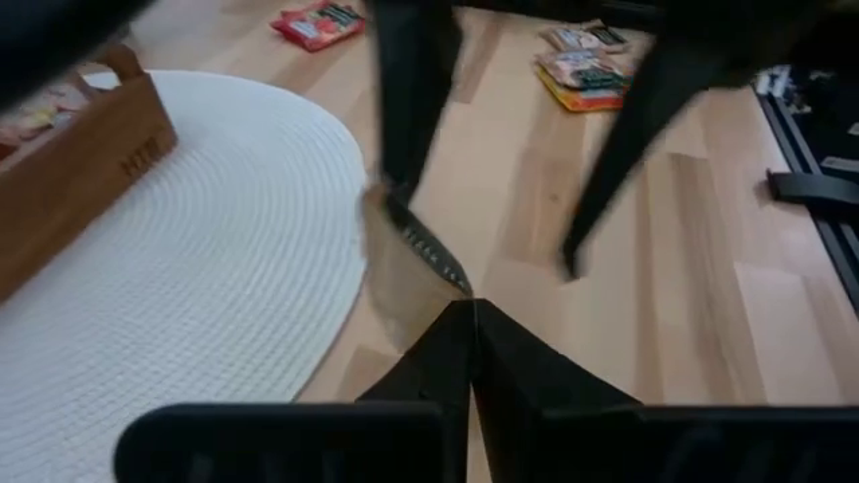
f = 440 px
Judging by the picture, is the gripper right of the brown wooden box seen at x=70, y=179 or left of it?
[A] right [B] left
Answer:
[A] right
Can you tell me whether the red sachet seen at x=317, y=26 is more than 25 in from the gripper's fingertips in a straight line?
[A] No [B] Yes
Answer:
[A] No
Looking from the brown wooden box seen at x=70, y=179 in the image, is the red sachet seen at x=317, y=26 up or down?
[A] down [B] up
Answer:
[B] up
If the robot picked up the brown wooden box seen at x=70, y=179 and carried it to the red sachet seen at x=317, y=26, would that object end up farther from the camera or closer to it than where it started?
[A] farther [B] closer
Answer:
[A] farther
